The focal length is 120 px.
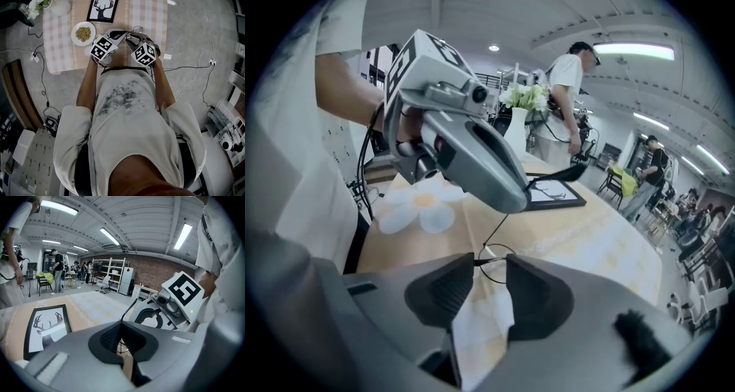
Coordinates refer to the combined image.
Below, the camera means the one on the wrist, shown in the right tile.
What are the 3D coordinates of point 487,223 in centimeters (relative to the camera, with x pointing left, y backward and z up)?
(1.1, -18.9, -4.6)

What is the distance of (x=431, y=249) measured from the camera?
0.138 metres

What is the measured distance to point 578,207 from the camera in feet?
0.838

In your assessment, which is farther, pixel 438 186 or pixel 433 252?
pixel 438 186

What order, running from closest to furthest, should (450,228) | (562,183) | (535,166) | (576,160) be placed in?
(450,228)
(562,183)
(535,166)
(576,160)

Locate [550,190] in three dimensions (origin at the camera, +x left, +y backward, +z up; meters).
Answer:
(-0.150, -0.288, 0.015)

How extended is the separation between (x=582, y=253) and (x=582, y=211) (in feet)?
0.412

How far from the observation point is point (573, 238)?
17.7 cm

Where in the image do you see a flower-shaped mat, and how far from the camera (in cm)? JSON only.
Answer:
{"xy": [425, 206], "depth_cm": 20.1}

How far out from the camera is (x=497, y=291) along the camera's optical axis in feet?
0.355

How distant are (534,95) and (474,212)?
433 mm

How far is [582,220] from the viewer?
217 mm

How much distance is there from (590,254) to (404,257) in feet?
0.944

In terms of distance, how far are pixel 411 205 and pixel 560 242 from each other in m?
0.283

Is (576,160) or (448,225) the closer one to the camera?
(448,225)

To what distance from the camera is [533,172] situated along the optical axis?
0.397 m

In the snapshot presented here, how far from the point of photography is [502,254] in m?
0.148

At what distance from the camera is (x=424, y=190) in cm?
23.9
